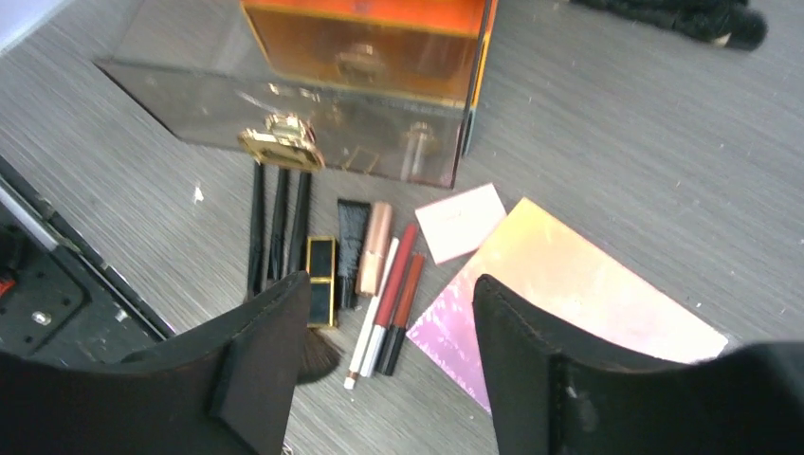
Q1. After img = np.flipud(img), which side of the shiny pink palette is the black-and-gold lipstick on, left or right?
A1. left

Q2. Quick one: tapping the shiny pink palette to move it nearer the black-and-gold lipstick. left or right side, as seen in the image?
A2. right

